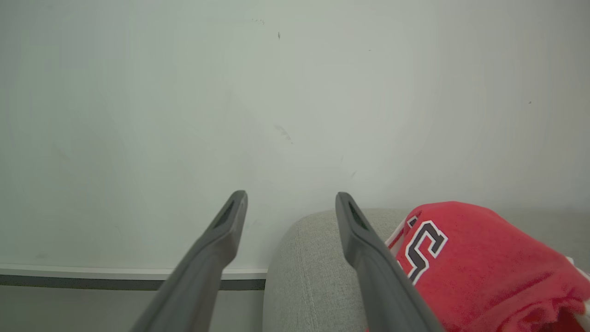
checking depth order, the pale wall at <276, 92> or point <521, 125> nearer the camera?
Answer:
the pale wall at <276, 92>
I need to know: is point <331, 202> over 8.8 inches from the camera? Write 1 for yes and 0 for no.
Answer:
1
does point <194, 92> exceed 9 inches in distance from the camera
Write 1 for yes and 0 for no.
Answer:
1
